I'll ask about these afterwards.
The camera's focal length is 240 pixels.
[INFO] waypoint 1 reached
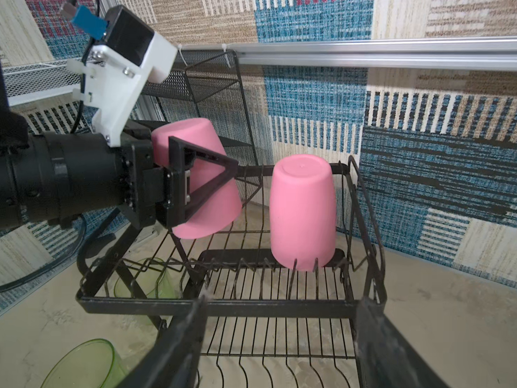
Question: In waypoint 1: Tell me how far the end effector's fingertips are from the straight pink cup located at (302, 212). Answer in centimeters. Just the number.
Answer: 13.9

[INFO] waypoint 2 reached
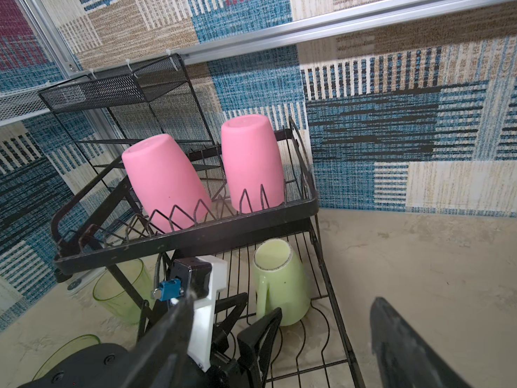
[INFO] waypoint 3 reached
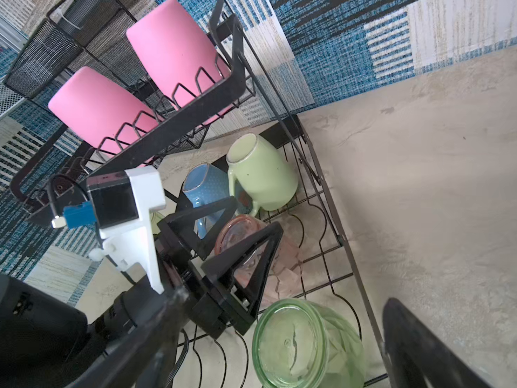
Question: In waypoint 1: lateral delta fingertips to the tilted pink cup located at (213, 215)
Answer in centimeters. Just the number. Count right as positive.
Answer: -7.3

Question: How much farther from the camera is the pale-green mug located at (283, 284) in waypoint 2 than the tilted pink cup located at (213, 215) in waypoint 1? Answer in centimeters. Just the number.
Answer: 8.4

